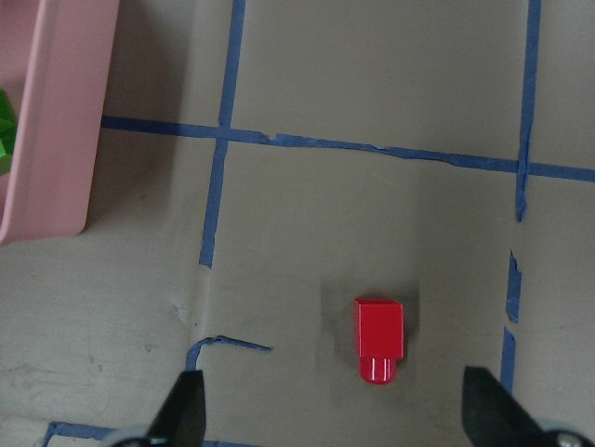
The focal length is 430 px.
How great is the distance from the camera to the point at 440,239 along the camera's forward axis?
335mm

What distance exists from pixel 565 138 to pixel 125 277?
1.183ft

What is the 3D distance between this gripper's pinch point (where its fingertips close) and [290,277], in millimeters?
176

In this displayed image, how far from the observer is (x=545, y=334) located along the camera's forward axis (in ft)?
1.088

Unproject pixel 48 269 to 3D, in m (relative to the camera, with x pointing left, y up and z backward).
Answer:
(0.195, -0.036, -0.336)

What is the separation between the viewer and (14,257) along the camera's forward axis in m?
0.336

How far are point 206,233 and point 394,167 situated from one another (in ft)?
0.509

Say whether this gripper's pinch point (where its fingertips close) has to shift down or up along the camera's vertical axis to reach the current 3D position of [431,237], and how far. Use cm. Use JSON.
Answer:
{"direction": "up", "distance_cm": 4.6}

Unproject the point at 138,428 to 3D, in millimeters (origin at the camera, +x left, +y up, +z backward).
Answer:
(123, -157, -329)

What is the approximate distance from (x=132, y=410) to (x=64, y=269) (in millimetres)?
120

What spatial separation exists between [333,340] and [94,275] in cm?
19.2

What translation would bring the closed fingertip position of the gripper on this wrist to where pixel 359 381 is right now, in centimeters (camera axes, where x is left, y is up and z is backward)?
(-3.4, -6.3, -17.1)

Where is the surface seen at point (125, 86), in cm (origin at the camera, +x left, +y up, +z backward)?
(13.8, 10.9, -34.2)

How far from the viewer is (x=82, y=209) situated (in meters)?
0.321

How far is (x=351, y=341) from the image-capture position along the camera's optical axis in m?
0.332

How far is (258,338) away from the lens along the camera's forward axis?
333 millimetres

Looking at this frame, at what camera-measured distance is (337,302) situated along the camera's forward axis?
1.095 ft

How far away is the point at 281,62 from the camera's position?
34.2 centimetres

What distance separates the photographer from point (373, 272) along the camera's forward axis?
13.17 inches

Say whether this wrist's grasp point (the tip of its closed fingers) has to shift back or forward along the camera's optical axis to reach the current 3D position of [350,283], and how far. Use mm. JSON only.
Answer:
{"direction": "forward", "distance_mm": 174}

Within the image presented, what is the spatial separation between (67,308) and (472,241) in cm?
31.8

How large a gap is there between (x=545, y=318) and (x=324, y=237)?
0.181 meters
